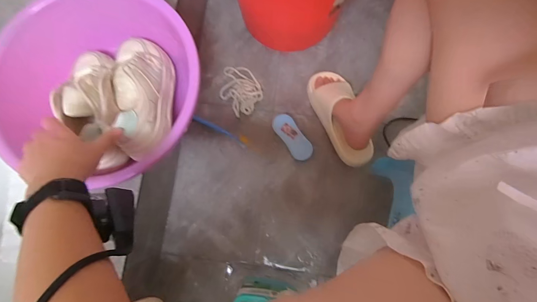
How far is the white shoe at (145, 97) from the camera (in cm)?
48.8
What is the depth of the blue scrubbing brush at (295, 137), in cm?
72.5
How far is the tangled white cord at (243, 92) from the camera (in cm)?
75.0
